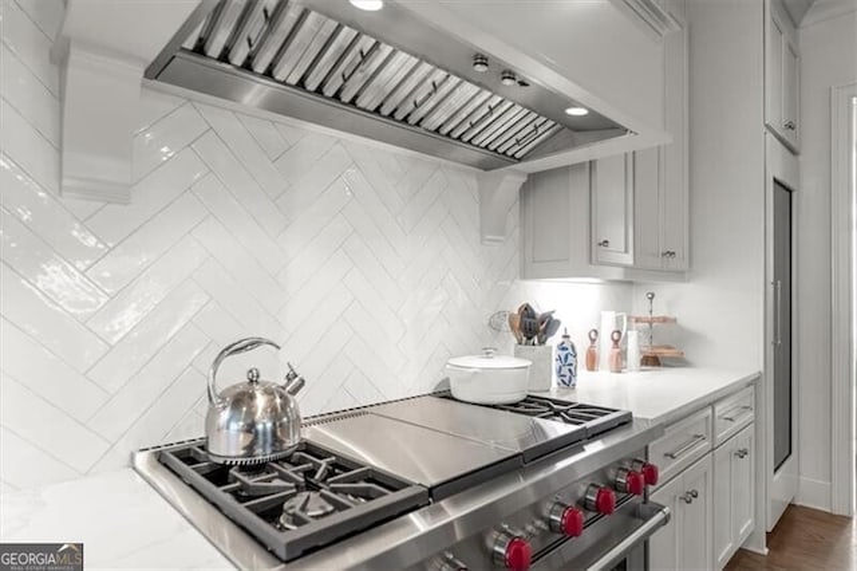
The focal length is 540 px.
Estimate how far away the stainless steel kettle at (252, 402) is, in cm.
105.1
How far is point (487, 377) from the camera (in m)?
1.661
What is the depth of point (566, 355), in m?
2.066
